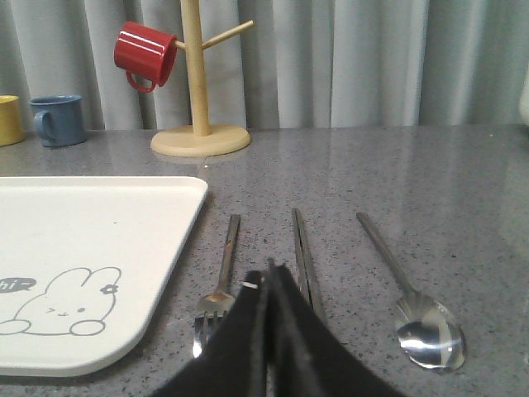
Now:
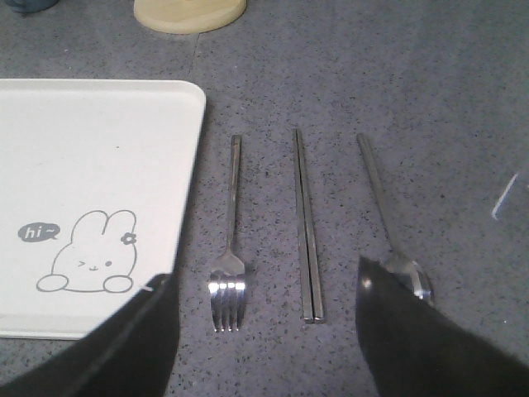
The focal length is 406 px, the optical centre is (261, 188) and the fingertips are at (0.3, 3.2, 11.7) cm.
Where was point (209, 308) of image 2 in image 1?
[191, 351]
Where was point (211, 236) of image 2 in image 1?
[201, 289]
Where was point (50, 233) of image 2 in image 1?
[24, 286]
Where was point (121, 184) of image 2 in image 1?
[111, 248]
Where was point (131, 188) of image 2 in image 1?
[122, 250]
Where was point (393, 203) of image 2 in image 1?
[401, 261]
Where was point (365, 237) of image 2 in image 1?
[375, 288]
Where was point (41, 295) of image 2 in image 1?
out of view
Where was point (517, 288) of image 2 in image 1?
out of view
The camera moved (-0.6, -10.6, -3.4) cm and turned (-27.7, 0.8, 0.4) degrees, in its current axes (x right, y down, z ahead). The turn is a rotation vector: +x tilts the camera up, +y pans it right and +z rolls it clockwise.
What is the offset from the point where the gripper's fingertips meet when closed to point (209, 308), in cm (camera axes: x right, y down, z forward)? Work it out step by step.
Match in image 1: (191, 351)
Lens distortion: small
Corrected for the turn = (191, 351) rotated by (27.7, -0.8, -0.4) degrees = (190, 147)
Disparity in y = 147 - 308 = -161 px
Pixels from centre = 147 - 188 = -41 px
Depth = (focal length · move down - pixels from centre · move ahead) / disparity = (406 · (-10.6) - (-41) · (-3.4)) / (-161) = (-4303.6 - 139.4) / (-161) = -4443 / (-161) = 27.6 cm
Right of the camera = (x - centre x) · depth / focal length = (209 - 261) · 27.6 / 406 = -3.5 cm
Down from the camera = (y - centre y) · depth / focal length = (308 - 188) · 27.6 / 406 = 8.2 cm
From the fingertips = (right, down, depth) - fingertips = (-3.5, 8.2, 27.6) - (0.3, 3.2, 11.7) = (-3.8, 5.0, 15.9) cm
If I closed now, would that point be between the fingertips? no
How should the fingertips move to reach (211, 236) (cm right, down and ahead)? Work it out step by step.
Match in image 1: (201, 289)
Lens distortion: small
Corrected for the turn = (201, 289) rotated by (27.7, -0.8, -0.4) degrees = (195, 89)
Disparity in y = 89 - 236 = -147 px
Pixels from centre = 89 - 188 = -99 px
Depth = (focal length · move down - pixels from centre · move ahead) / disparity = (406 · (-10.6) - (-99) · (-3.4)) / (-147) = (-4303.6 - 336.6) / (-147) = -4640.2 / (-147) = 31.6 cm
Right of the camera = (x - centre x) · depth / focal length = (211 - 261) · 31.6 / 406 = -3.9 cm
Down from the camera = (y - centre y) · depth / focal length = (236 - 188) · 31.6 / 406 = 3.7 cm
From the fingertips = (right, down, depth) - fingertips = (-3.9, 3.7, 31.6) - (0.3, 3.2, 11.7) = (-4.2, 0.5, 19.9) cm
If I closed now, would that point be between the fingertips? no
